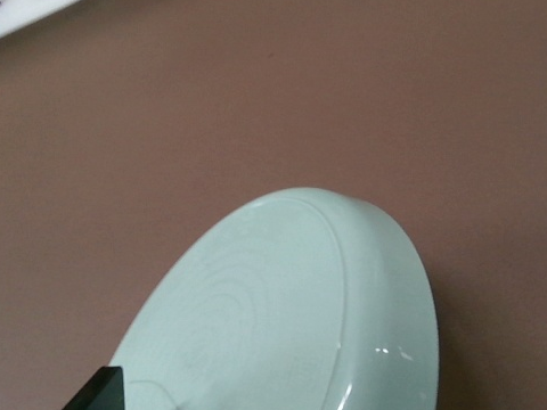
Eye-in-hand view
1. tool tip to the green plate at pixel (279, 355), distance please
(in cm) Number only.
4.1
